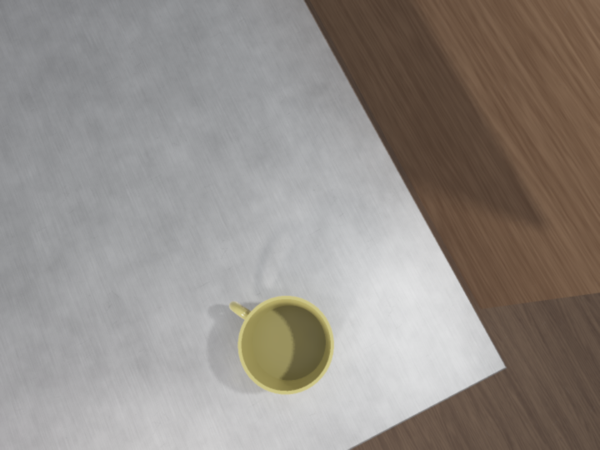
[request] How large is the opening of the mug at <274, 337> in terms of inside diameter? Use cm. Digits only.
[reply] 9.2
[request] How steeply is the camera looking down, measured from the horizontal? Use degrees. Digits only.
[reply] 78
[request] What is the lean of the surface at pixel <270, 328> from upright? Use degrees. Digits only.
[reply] 90
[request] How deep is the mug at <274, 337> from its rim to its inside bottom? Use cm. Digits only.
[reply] 11.6
